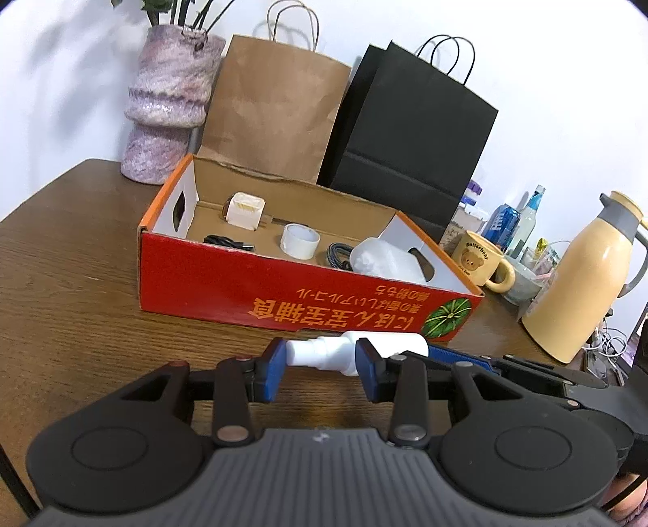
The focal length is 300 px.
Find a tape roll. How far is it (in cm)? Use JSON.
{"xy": [300, 241], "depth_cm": 35.0}
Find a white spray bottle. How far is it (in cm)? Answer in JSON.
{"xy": [389, 345], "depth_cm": 17.0}
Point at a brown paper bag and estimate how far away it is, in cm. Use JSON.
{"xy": [276, 106], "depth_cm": 41.4}
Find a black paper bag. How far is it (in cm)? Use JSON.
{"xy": [413, 134], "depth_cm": 44.2}
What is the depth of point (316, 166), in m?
0.475
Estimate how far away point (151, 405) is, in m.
0.065
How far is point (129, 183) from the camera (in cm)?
37.2
